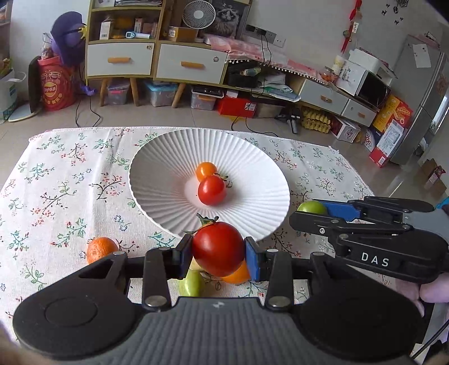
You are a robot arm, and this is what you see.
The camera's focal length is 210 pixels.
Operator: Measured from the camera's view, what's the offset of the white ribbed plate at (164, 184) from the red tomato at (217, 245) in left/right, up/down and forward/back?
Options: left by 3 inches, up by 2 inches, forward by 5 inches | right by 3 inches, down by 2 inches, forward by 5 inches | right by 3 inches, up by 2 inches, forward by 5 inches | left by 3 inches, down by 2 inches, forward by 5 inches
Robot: left by 3 inches, up by 2 inches, forward by 5 inches
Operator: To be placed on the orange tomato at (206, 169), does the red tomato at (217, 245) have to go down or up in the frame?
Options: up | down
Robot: up
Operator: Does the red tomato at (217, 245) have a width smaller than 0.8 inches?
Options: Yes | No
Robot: No
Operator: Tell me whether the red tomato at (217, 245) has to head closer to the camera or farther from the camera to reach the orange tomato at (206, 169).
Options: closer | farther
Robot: farther
